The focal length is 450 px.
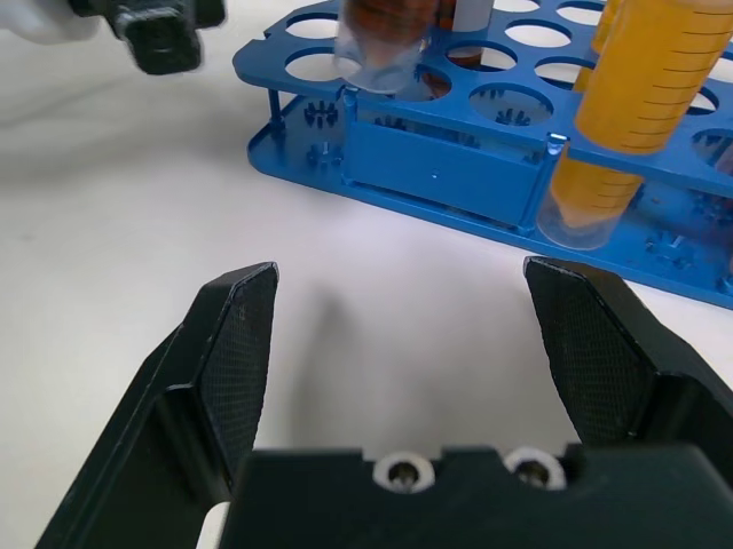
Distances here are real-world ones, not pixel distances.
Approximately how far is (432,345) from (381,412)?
2.8 centimetres

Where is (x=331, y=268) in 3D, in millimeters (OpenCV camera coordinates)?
(-11, -2, 162)

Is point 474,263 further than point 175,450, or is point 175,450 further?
point 474,263

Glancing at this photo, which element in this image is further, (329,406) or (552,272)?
(329,406)

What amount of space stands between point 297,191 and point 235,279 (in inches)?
4.36

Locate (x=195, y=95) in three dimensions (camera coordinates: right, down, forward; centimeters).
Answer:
(-8.8, -9.3, 23.6)

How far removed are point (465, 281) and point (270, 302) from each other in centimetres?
8.3

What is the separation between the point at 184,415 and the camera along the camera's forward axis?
0.06m

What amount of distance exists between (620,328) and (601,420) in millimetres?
16

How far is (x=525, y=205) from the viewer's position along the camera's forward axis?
0.16 metres

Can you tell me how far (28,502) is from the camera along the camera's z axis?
0.11 meters

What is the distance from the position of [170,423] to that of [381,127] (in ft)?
0.40

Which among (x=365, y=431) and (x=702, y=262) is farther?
(x=702, y=262)

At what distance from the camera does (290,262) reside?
6.41 inches

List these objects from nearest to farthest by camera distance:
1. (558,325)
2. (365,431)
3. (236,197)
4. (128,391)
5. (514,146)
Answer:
(128,391) < (558,325) < (365,431) < (514,146) < (236,197)

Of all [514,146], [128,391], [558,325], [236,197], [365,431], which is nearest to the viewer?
[128,391]

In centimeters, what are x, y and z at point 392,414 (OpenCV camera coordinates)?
(0.8, 4.0, 12.6)

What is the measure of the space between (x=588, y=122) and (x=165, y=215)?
0.15 m

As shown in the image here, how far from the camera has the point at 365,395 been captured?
13.0cm

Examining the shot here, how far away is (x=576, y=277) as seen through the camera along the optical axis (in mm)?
81

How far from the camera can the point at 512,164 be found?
0.481ft

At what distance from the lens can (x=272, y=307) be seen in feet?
0.33

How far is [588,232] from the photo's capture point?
15.9 cm
